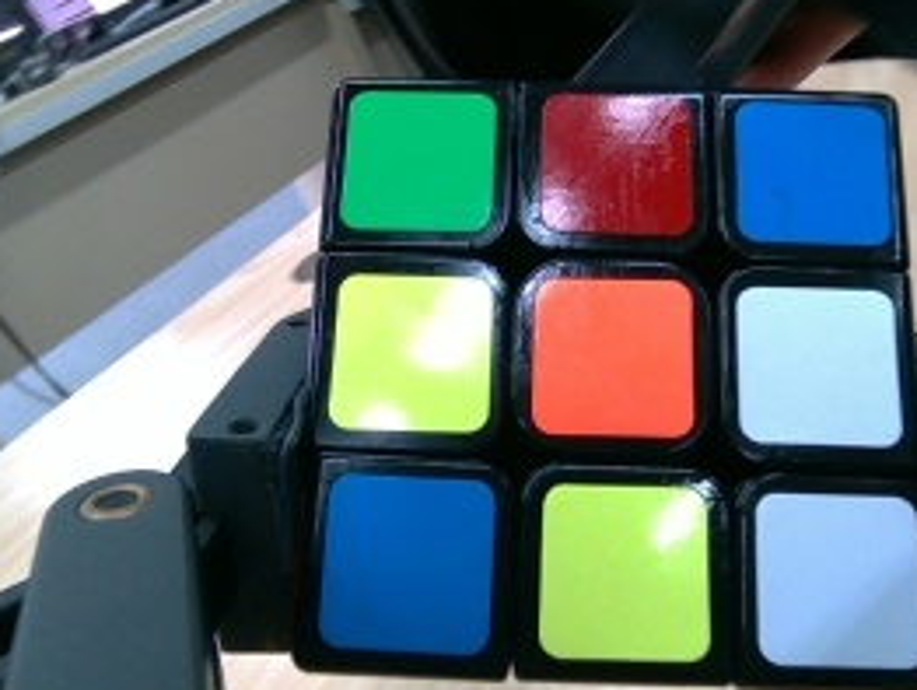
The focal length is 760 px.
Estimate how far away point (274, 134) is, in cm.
174.1
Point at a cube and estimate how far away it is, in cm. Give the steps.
Position in the image: (621, 380)
Opposite edges: (312, 374), (914, 393)
Apparent size = sqrt((914 - 312)^2 + (393 - 374)^2) = 602 px
Real size: about 6.1 cm
Depth = focal length * real size / apparent size = 760 * 6.1 / 602 = 7.7 cm
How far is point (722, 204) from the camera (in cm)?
8.0
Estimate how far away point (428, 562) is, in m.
0.073
